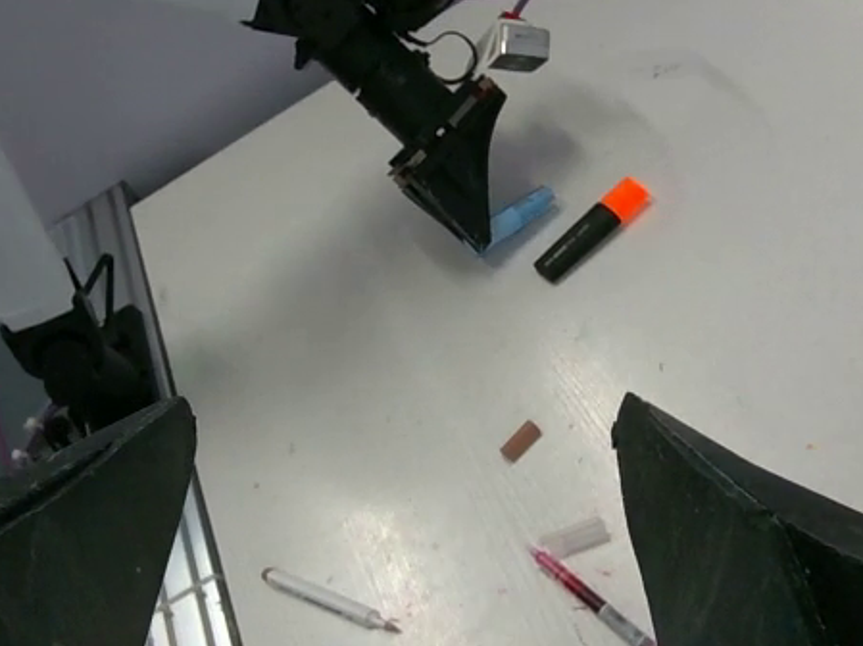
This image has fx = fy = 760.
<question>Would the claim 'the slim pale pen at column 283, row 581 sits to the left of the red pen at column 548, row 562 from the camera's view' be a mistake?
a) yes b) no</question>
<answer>b) no</answer>
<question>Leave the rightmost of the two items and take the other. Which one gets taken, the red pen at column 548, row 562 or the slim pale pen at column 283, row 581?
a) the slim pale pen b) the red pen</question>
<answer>a) the slim pale pen</answer>
